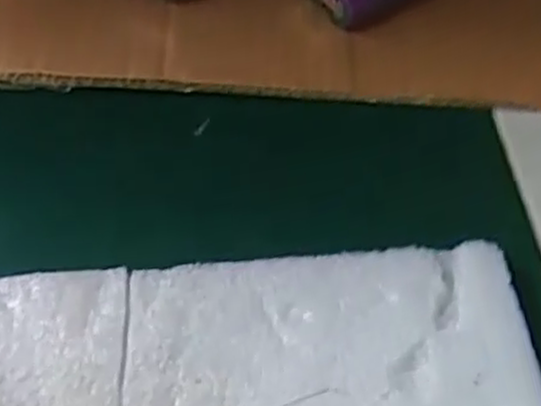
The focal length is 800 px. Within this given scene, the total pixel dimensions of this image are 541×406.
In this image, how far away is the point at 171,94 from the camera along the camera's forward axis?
351 millimetres

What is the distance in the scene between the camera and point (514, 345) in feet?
0.914

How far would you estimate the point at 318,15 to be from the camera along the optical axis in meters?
0.379

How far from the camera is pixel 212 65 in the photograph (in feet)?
1.174

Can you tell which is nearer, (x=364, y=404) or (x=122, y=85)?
(x=364, y=404)

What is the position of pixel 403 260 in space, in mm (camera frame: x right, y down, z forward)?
(50, 22, 298)

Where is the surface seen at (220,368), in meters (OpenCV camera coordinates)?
(-0.017, 0.056, 0.269)

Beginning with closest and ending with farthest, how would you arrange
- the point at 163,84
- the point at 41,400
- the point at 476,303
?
the point at 41,400 → the point at 476,303 → the point at 163,84

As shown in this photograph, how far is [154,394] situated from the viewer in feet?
0.864

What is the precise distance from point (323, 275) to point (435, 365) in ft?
0.171

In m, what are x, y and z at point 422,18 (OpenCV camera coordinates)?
(0.072, -0.087, 0.377)

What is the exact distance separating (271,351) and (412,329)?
0.051 metres

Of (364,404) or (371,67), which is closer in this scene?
(364,404)

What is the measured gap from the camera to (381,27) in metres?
0.377

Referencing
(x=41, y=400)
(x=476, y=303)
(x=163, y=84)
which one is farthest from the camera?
(x=163, y=84)

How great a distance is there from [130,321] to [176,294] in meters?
0.019

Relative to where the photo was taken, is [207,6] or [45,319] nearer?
[45,319]

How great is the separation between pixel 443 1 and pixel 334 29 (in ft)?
0.184

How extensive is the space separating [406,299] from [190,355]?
0.080 metres

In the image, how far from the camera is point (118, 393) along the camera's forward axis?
263 mm

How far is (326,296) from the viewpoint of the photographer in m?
0.289

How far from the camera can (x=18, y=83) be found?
13.69 inches

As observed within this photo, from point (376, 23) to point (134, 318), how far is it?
0.185 metres
